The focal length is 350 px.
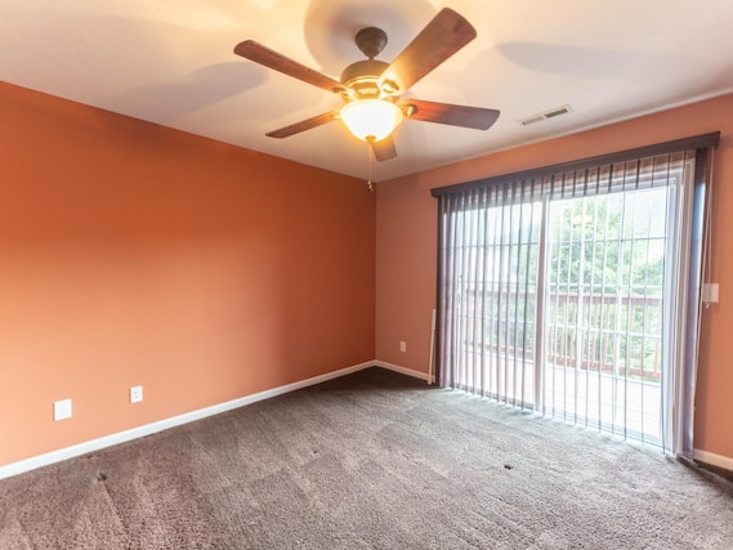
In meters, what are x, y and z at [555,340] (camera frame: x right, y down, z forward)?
(1.63, 0.56, 2.90)

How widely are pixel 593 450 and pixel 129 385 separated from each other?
3468 mm

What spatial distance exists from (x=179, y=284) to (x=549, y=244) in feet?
10.3

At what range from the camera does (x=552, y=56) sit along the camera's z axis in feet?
5.99

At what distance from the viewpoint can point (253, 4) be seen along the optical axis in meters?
1.53

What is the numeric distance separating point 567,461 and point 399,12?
111 inches

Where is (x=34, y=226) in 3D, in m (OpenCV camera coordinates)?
(-2.14, -0.32, 2.32)

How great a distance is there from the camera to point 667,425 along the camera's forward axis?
2.35 meters

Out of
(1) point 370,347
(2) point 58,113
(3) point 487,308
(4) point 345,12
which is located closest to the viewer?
(4) point 345,12

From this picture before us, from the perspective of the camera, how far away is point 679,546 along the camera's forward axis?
5.23 ft

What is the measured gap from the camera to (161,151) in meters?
2.81

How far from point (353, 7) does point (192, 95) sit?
1.36m

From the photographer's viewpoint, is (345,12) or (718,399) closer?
(345,12)

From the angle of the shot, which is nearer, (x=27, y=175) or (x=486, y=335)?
(x=27, y=175)

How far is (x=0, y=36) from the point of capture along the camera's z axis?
1.79m

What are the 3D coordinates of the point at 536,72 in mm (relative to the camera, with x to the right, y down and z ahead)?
(1000, -1184, 1989)

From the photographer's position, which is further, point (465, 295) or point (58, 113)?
point (465, 295)

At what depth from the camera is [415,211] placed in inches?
158

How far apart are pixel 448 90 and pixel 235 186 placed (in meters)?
2.05

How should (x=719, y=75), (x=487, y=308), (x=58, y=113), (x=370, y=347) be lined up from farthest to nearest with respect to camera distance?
(x=370, y=347), (x=487, y=308), (x=58, y=113), (x=719, y=75)

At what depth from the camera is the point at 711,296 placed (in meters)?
2.20

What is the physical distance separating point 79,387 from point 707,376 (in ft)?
14.1

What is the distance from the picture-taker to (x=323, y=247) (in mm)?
3923
